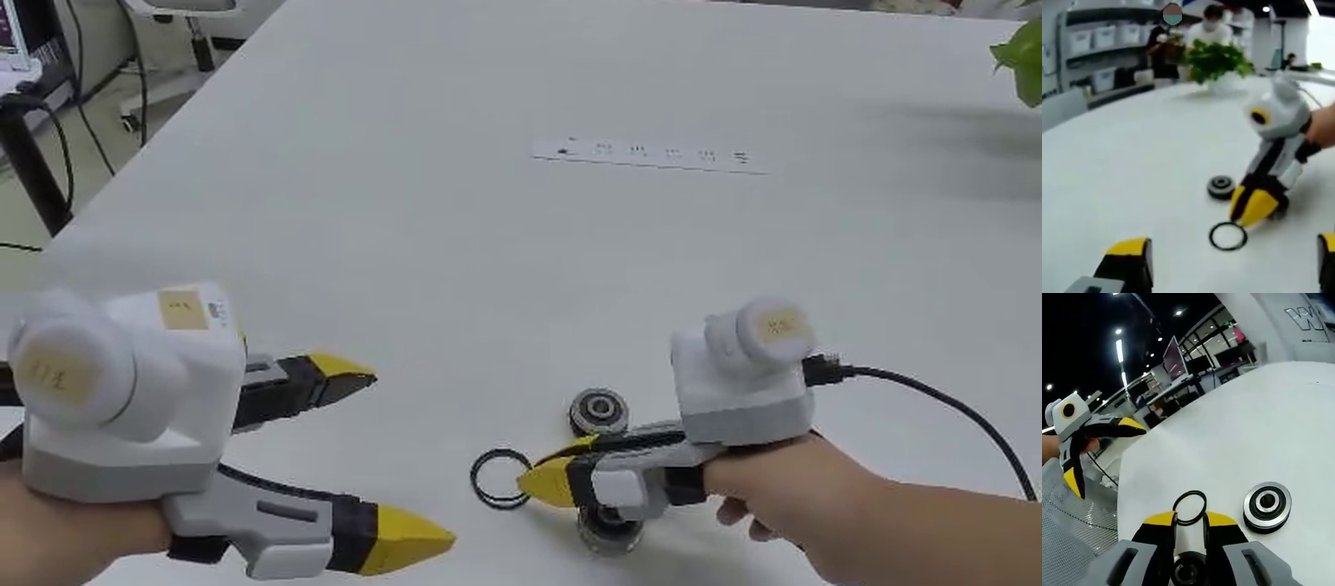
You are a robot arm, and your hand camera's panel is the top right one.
distance from camera to the point at <1206, 285> (centimeters)?
15.2
The point at <1144, 31>: how much farther than the point at <1115, 222> (centimeters)?
177.4
Need to know the nearer one: the point at <1256, 125> or the point at <1088, 73>.
point at <1256, 125>
The point at <1235, 18> is how far from the camera (centimeters)?
338.0
How far from the camera would you say the point at <1123, 214> is (centimeters)?
26.3
how far away is the point at <1235, 18> from the point at <1206, 285>
Measure in centimeters.
453.3
What's the distance between the point at <1115, 222> and the point at <1088, 73> (centimeters)?
262.1
